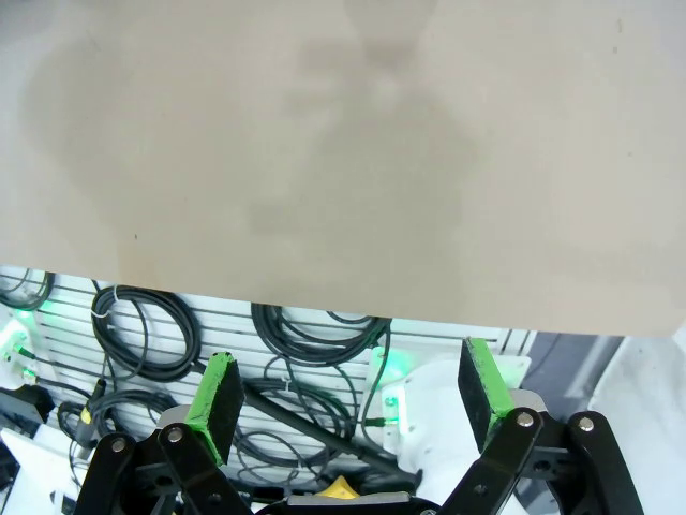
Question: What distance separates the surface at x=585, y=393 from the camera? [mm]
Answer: 1564

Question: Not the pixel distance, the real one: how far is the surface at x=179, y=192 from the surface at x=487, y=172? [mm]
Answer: 239

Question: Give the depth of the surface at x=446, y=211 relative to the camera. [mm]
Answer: 289

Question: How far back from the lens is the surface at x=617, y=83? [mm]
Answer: 229

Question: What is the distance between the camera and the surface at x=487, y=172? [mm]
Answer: 273

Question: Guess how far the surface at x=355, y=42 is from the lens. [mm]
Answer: 234

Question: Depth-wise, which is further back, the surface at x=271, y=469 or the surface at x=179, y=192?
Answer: surface at x=271, y=469

